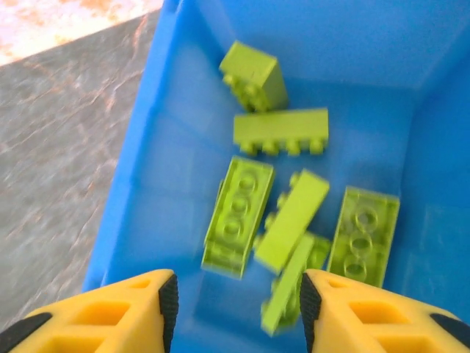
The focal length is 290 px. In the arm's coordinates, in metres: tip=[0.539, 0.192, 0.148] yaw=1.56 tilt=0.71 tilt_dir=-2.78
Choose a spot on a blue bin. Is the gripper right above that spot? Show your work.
Blue bin: pixel (385, 62)
Going straight down, the gripper lands at: (282, 258)
Offset right in the picture ≈ 0.070 m
Offset up in the picture ≈ 0.121 m
Picture right, in the arm's axes = (cos(yaw), sin(yaw)) = (cos(1.56), sin(1.56)) = (0.011, 1.000)
Picture up, in the arm's axes = (-sin(yaw), cos(yaw)) = (-1.000, 0.011)
Move = offset right × picture right + offset up × picture up = 0.070 × (0.011, 1.000) + 0.121 × (-1.000, 0.011) = (-0.120, 0.071) m
Target = tip + move = (0.539, 0.192) + (-0.120, 0.071) = (0.419, 0.263) m
Distance to move = √((-0.120)² + 0.071²) = 0.139 m
Lined up (within 0.02 m)? 0.139 ≥ 0.02, so no
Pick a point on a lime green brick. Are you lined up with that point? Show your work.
Lime green brick: pixel (369, 213)
Going straight down, the gripper lands at: (282, 258)
Offset right in the picture ≈ 0.054 m
Offset up in the picture ≈ 0.027 m
Picture right, in the arm's axes = (cos(yaw), sin(yaw)) = (cos(1.56), sin(1.56)) = (0.011, 1.000)
Picture up, in the arm's axes = (-sin(yaw), cos(yaw)) = (-1.000, 0.011)
Move = offset right × picture right + offset up × picture up = 0.054 × (0.011, 1.000) + 0.027 × (-1.000, 0.011) = (-0.026, 0.054) m
Target = tip + move = (0.539, 0.192) + (-0.026, 0.054) = (0.513, 0.246) m
Distance to move = √((-0.026)² + 0.054²) = 0.060 m
Lined up (within 0.02 m)? 0.060 ≥ 0.02, so no
